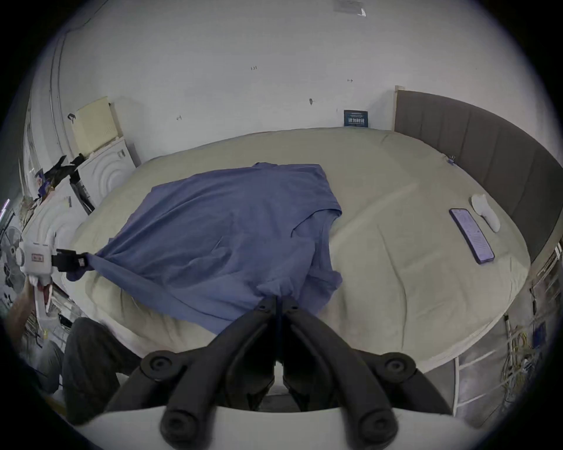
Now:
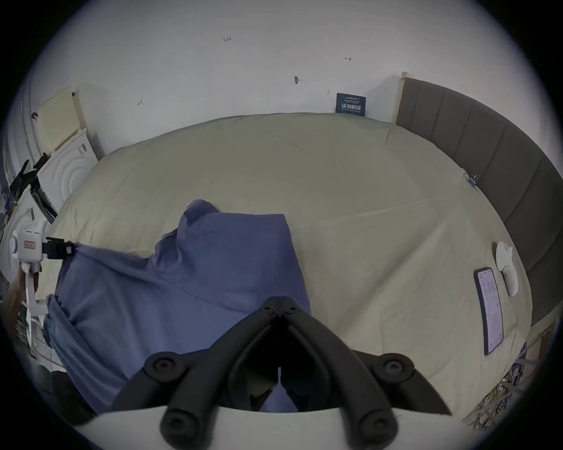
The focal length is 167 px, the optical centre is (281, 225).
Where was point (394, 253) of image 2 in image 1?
[380, 193]
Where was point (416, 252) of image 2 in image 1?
[395, 193]
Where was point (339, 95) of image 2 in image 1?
[345, 111]
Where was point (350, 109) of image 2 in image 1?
[355, 122]
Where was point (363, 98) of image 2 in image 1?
[366, 112]
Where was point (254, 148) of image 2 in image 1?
[287, 150]
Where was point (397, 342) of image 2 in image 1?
[389, 230]
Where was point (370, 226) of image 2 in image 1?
[364, 182]
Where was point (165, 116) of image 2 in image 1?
[202, 130]
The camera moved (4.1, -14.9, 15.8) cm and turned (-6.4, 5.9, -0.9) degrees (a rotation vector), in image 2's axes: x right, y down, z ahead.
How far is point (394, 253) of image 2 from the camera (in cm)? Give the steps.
In image 1: (380, 193)
Lens distortion: too large to triangulate
Depth by eye ≈ 19.3 cm
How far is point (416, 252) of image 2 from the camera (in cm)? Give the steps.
In image 1: (395, 193)
Lens distortion: too large to triangulate
Depth by eye ≈ 18.9 cm
